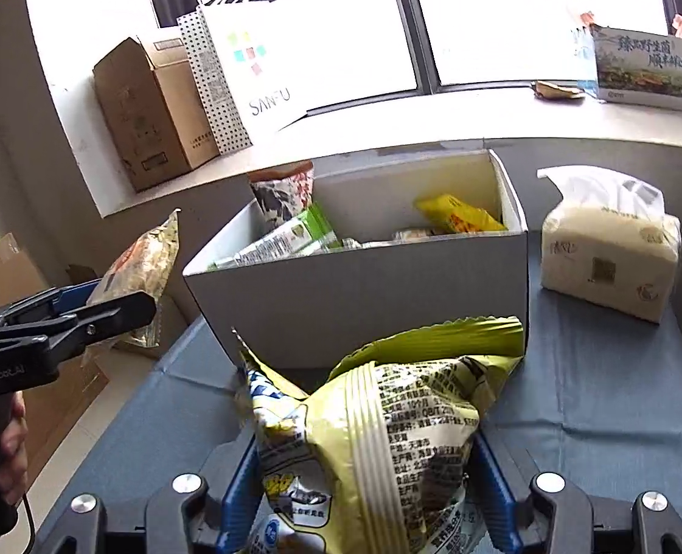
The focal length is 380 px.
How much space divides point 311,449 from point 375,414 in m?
0.017

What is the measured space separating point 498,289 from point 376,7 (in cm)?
94.7

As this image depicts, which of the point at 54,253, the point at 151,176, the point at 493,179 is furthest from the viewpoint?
the point at 54,253

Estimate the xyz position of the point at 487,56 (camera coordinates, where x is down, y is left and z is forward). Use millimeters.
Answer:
(-588, -367, 804)

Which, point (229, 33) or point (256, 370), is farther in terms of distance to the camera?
point (229, 33)

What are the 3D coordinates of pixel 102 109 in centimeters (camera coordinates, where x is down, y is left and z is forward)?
(-46.8, 64.8, 79.1)

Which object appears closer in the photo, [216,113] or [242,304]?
[242,304]

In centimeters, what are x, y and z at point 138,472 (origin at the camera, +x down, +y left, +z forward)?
(18.1, 20.1, 28.7)

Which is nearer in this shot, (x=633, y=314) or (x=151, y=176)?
(x=633, y=314)

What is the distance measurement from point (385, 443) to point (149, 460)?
32.6cm

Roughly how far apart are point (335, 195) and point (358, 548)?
428 millimetres

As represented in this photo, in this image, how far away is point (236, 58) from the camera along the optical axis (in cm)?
79.7

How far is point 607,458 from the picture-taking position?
18.3cm

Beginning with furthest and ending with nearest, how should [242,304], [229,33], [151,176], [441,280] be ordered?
[151,176]
[229,33]
[242,304]
[441,280]

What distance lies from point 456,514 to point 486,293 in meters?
0.199

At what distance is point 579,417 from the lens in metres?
0.218

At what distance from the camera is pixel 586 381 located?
24.0 centimetres

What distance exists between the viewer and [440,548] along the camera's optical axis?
7.3cm

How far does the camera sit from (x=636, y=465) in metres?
0.168

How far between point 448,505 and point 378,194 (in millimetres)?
403

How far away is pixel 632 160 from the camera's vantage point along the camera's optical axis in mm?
331

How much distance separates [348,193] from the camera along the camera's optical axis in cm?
45.7

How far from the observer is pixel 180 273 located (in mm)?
827
